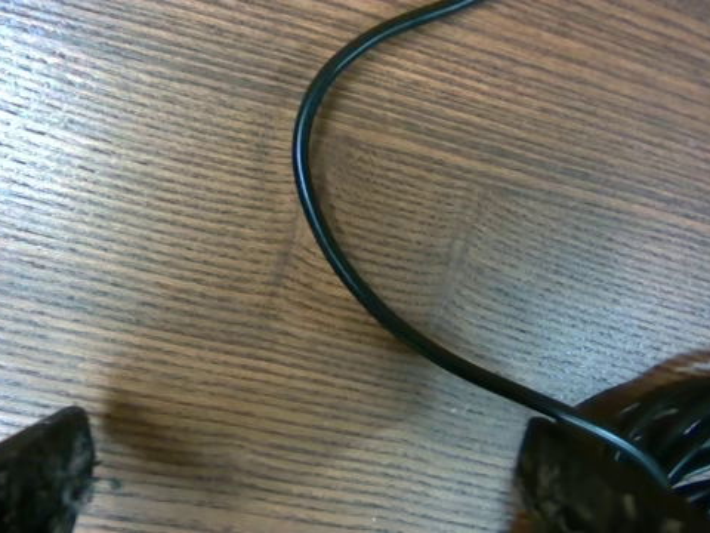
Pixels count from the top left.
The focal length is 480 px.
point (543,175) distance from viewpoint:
4.5 inches
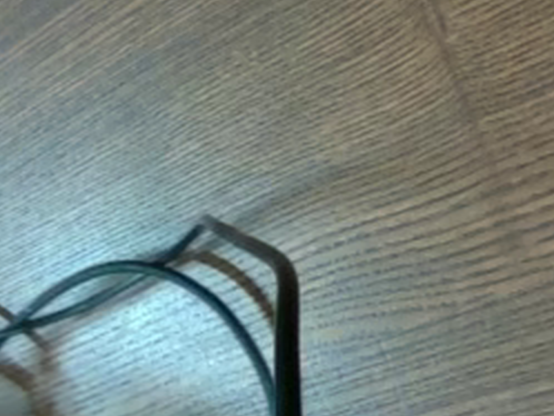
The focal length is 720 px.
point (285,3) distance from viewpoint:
8.8 inches
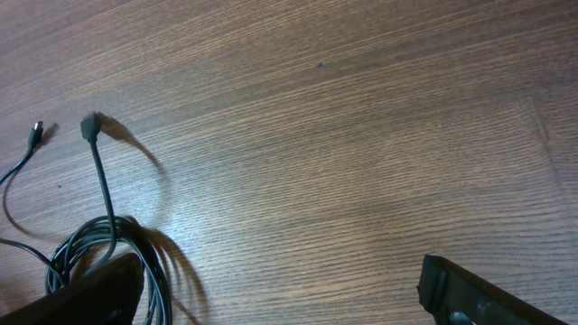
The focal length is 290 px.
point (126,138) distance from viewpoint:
9.9 inches
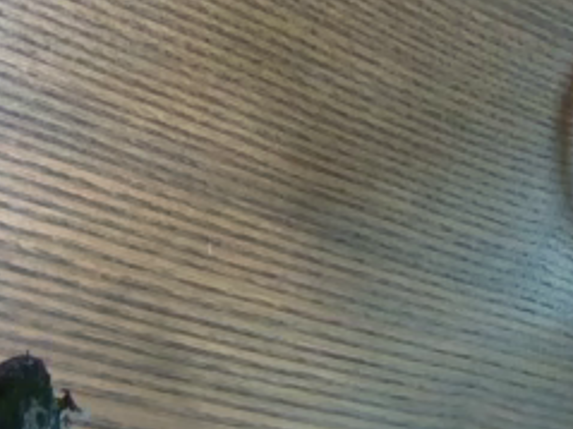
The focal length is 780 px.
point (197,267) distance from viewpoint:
5.7 inches
